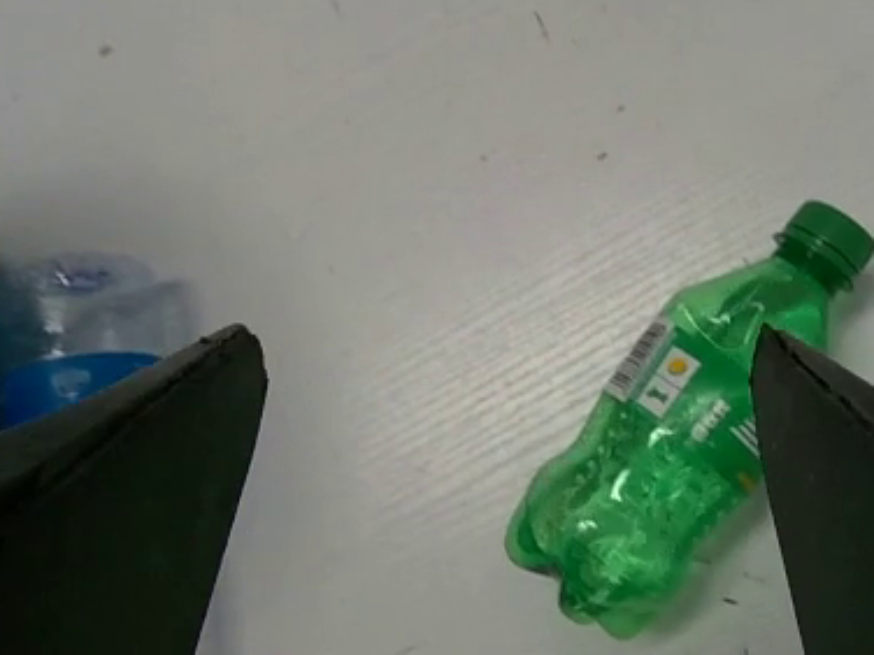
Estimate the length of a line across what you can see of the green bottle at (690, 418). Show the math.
Physical size ~ 16.0 cm
Edge pixels: (558, 601), (840, 212)
Apparent size = sqrt((840 - 558)**2 + (601 - 212)**2) = 480 px
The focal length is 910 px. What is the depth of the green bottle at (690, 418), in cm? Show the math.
Distance from the camera = focal length * physical size / apparent size = 910 * 16.0 / 480 = 30.3 cm
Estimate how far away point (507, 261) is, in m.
0.378
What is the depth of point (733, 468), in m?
0.286
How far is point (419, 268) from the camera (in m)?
0.388
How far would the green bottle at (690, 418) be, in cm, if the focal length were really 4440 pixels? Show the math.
Distance from the camera = focal length * physical size / apparent size = 4440 * 16.0 / 480 = 148.0 cm
